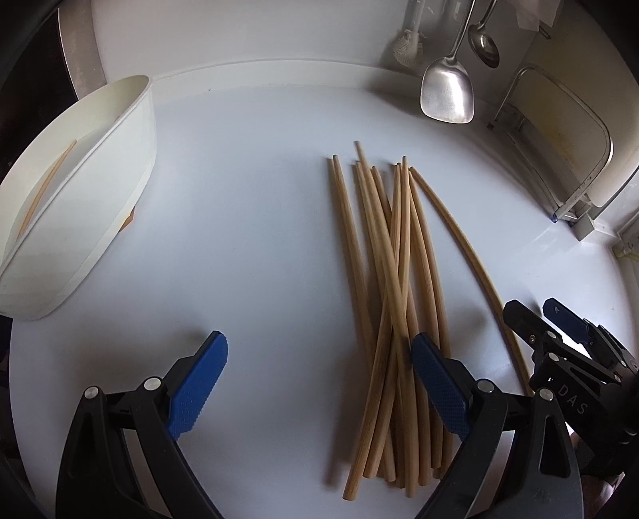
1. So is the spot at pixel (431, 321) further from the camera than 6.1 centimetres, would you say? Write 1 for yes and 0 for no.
1
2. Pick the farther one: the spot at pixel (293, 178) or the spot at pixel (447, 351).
spot at pixel (293, 178)
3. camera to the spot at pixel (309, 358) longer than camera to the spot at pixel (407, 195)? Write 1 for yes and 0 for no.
0
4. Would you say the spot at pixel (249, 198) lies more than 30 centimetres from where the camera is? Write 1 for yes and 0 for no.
0
